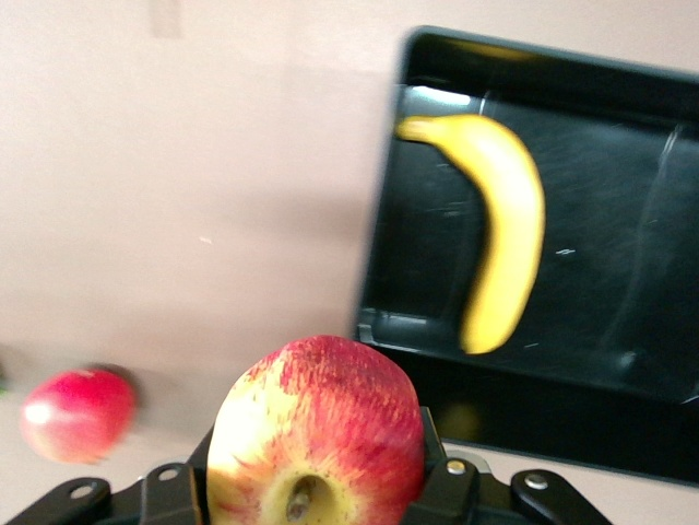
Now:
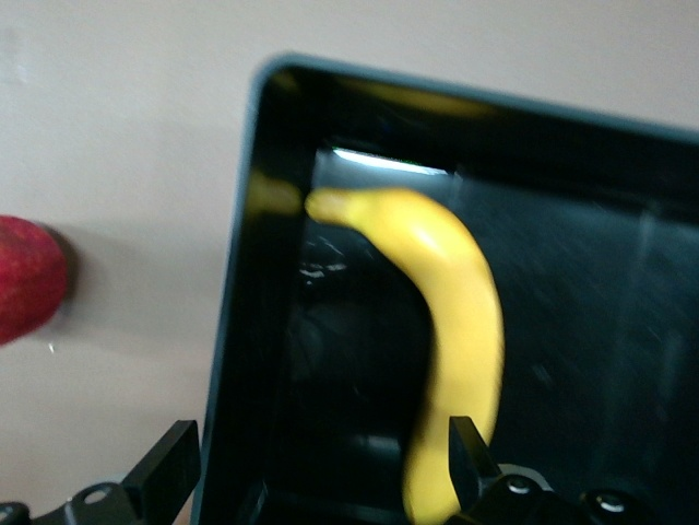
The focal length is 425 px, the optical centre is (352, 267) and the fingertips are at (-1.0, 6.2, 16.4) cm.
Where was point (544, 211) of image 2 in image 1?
[576, 130]
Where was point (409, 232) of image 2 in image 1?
[481, 148]
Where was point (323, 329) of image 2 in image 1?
[410, 218]
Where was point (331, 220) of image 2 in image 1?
[416, 137]
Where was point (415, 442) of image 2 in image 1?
[476, 295]
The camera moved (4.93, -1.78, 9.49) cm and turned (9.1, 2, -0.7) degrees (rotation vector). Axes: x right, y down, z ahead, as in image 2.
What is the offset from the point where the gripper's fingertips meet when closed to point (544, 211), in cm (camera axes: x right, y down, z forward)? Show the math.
Same point in image 1: (576, 130)
Lens distortion: small
Without the rotation = (576, 130) rotated by (-9.1, -2, 0.7) degrees = (551, 206)
Parallax in x = 551 - 544 = 7 px, too small to triangulate
Depth: about 23.3 cm
Right of the camera = (x - centre x) * depth / focal length = (544 - 352) * 23.3 / 425 = 10.5 cm
Down from the camera = (y - centre y) * depth / focal length = (211 - 267) * 23.3 / 425 = -3.1 cm
From the fingertips = (right, down, depth) - fingertips = (10.5, -3.1, 23.3) - (-1.0, 6.2, 16.4) = (11.5, -9.3, 6.9) cm
If I closed now, would that point be between the fingertips? no
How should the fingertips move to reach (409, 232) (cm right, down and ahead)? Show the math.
Same point in image 1: (481, 148)
Lens distortion: small
Without the rotation = (481, 148) rotated by (-9.1, -2, 0.7) degrees = (462, 220)
Parallax in x = 462 - 409 = 53 px
Pixels from centre = 462 - 352 = 110 px
Depth = (focal length * move right - pixels from centre * move ahead) / parallax = (425 * 4.93 - 110 * 9.49) / 53 = (2095.25 - 1043.9) / 53 = 1051.35 / 53 = 19.8 cm
Right of the camera = (x - centre x) * depth / focal length = (409 - 352) * 19.8 / 425 = 2.7 cm
Down from the camera = (y - centre y) * depth / focal length = (232 - 267) * 19.8 / 425 = -1.6 cm
From the fingertips = (right, down, depth) - fingertips = (2.7, -1.6, 19.8) - (-1.0, 6.2, 16.4) = (3.7, -7.8, 3.4) cm
If I closed now, would that point be between the fingertips? no
